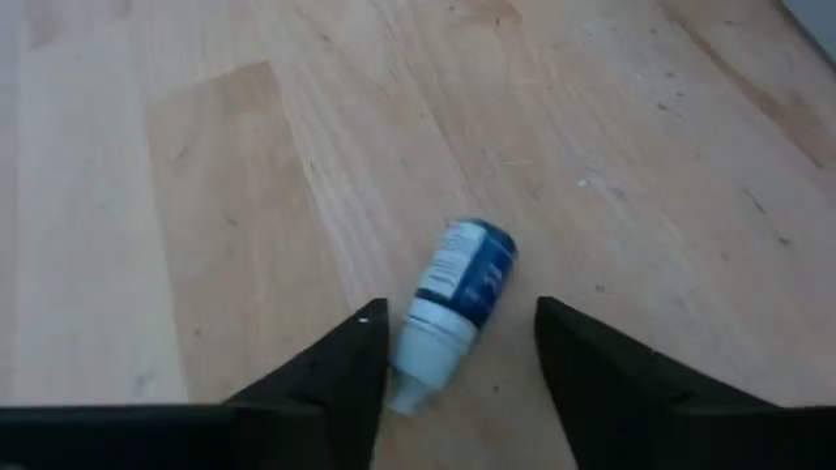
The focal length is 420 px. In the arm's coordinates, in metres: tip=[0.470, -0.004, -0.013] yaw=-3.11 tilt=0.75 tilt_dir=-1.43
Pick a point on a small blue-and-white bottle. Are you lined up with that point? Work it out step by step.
Small blue-and-white bottle: at (460, 283)
Where the gripper would land if lowered vertically: (460, 313)
Offset right in the picture ≈ 0.001 m
Offset up in the picture ≈ 0.001 m
Picture right, in the arm's axes = (cos(yaw), sin(yaw)) = (cos(-3.11), sin(-3.11)) = (-1.000, -0.032)
Picture up, in the arm's axes = (-sin(yaw), cos(yaw)) = (0.032, -1.000)
Move = offset right * picture right + offset up * picture up = 0.001 * (-1.000, -0.032) + 0.001 * (0.032, -1.000) = (-0.001, -0.001) m
New position = tip + move = (0.470, -0.004) + (-0.001, -0.001) = (0.469, -0.005) m
Length of the move = sqrt((-0.001)^2 + (-0.001)^2) = 0.001 m
Lined up (within 0.02 m)? 0.001 < 0.02, so yes
